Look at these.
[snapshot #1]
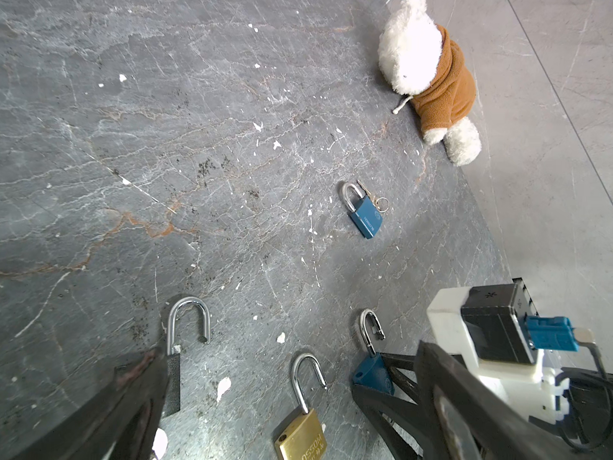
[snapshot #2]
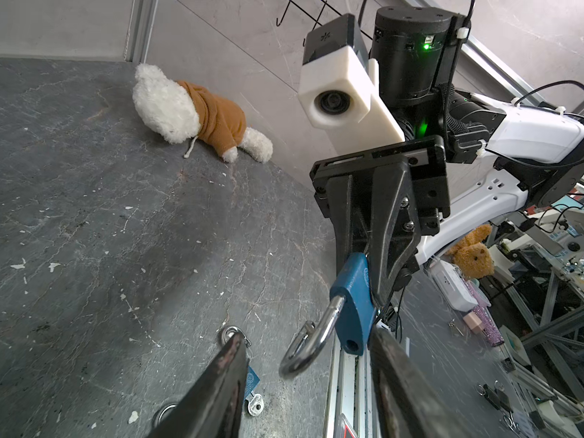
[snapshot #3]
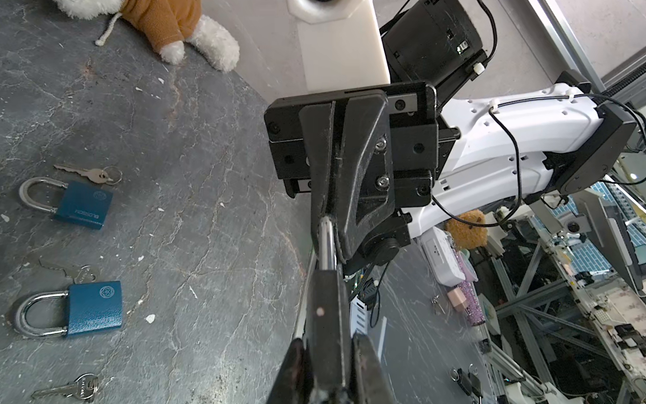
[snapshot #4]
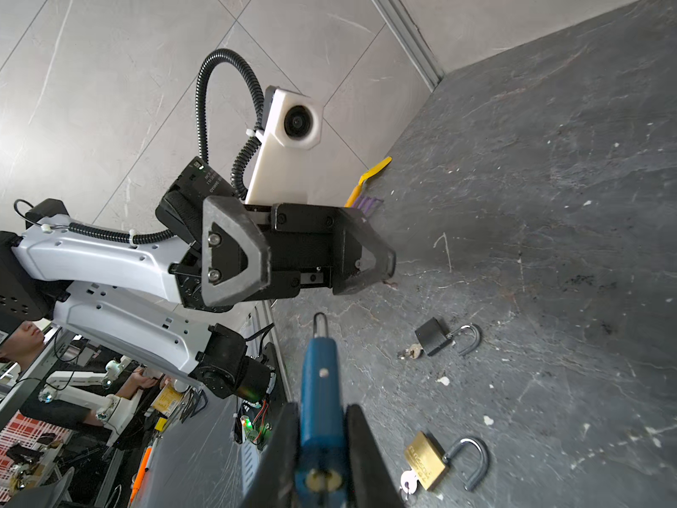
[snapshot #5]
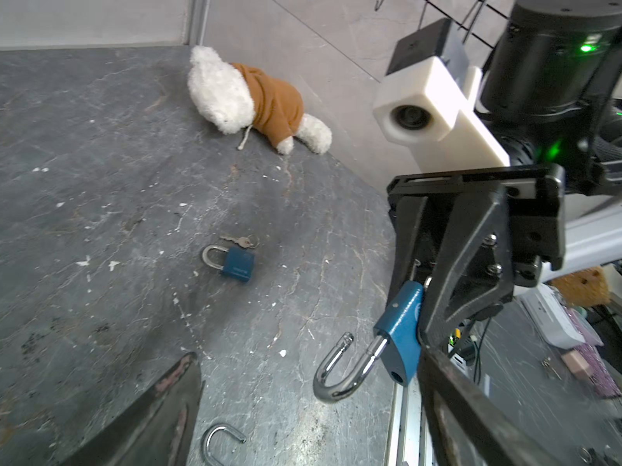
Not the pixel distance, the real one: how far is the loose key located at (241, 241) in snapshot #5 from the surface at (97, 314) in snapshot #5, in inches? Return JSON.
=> {"value_in": 7}
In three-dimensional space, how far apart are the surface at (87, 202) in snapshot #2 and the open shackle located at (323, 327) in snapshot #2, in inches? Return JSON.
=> {"value_in": 15}
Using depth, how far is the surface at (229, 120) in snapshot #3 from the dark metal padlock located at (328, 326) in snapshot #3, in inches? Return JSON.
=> {"value_in": 19}
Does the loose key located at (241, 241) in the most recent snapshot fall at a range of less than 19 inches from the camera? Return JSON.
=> {"value": true}
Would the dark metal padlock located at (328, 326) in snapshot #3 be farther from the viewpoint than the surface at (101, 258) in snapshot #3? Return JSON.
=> {"value": false}
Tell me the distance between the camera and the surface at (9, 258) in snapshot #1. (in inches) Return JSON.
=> {"value_in": 5}
